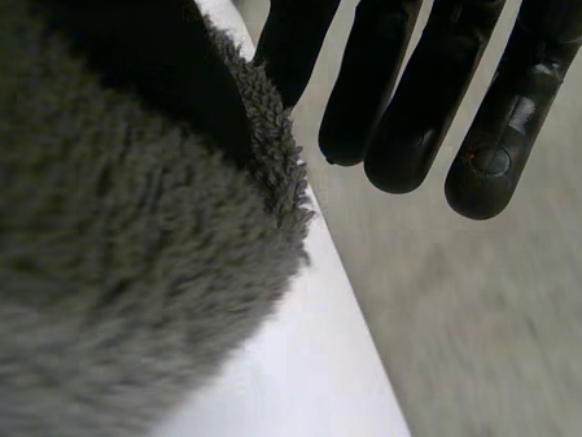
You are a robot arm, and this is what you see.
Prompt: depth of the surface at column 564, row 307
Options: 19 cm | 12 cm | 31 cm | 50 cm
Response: 50 cm

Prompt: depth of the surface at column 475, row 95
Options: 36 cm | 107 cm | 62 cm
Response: 62 cm

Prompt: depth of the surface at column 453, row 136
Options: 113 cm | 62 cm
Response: 62 cm

